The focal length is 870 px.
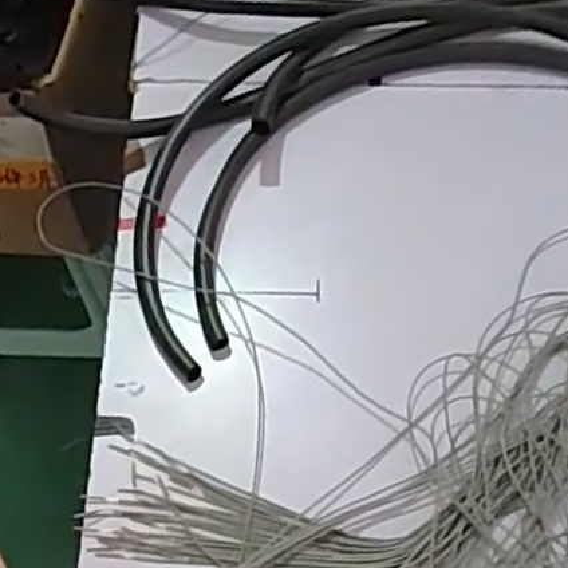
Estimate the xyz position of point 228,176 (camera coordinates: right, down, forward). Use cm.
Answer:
(-3.9, -7.5, 63.7)

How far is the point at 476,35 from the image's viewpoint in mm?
689

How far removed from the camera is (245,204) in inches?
24.74

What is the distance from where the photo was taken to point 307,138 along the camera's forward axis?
25.45 inches

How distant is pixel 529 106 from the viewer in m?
0.65

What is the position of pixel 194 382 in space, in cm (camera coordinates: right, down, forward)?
(-5.6, 6.4, 55.3)

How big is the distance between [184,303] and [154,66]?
207 millimetres

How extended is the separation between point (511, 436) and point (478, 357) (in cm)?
5.7

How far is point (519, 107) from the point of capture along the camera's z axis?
65.4cm

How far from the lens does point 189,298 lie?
589 millimetres

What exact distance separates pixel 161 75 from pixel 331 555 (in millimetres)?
391

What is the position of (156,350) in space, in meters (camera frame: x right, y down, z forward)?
(-0.082, 0.045, 0.569)

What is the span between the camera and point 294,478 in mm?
517

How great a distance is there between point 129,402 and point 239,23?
1.027ft

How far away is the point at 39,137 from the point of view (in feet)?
2.64

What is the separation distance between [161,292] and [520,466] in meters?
0.26

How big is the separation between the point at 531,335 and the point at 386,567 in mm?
179

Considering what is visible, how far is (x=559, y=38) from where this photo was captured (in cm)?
68.0
